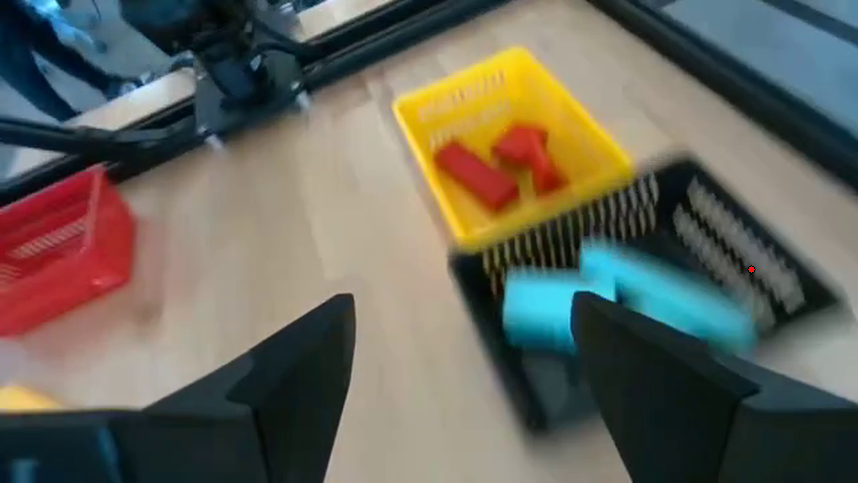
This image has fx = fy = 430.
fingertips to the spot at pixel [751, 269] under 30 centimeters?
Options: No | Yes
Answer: Yes
